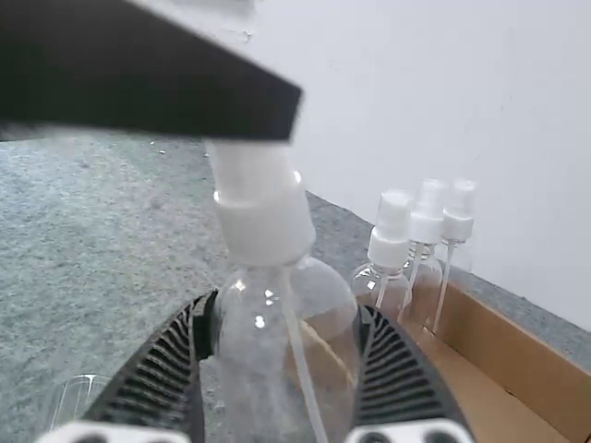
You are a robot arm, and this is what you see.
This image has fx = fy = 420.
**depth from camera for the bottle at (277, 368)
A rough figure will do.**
11 centimetres

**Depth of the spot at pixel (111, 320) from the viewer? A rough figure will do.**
31 centimetres

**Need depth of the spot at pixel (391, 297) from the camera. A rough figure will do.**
27 centimetres

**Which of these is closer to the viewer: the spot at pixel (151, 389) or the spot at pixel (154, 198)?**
the spot at pixel (151, 389)

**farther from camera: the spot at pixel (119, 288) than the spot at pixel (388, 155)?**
no

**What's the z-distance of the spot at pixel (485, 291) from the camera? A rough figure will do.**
47 centimetres

